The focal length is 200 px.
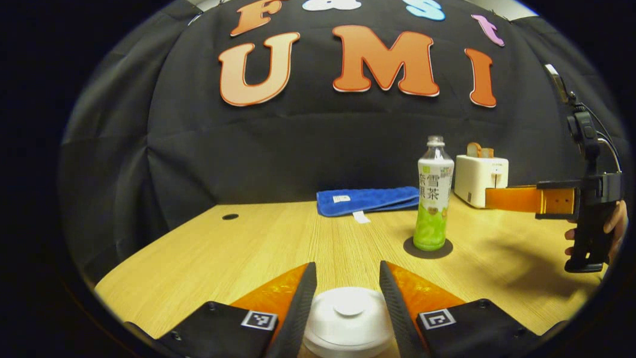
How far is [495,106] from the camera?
17.67 inches

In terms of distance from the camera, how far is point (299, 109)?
1.890ft

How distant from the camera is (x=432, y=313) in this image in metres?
0.054

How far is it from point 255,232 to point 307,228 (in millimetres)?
131

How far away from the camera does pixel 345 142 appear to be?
0.593 metres

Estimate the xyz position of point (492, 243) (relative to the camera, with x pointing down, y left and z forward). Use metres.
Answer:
(0.143, -0.336, 0.240)

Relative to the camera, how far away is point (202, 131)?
1.924ft

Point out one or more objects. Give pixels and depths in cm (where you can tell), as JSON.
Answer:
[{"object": "coaster", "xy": [429, 254], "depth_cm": 26.7}, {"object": "white teacup lid", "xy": [349, 323]}]

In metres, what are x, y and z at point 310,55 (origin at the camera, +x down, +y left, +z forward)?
(-0.465, 0.043, 0.519)

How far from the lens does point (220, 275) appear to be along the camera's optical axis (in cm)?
25.5

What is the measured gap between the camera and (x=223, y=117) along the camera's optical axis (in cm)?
58.4

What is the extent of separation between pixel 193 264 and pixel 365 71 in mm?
729

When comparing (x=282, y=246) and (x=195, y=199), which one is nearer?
(x=282, y=246)

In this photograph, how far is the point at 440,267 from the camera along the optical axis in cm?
22.4

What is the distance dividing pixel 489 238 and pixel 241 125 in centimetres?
77.4

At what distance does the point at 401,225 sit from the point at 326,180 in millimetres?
303

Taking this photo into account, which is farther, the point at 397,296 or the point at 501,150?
the point at 501,150
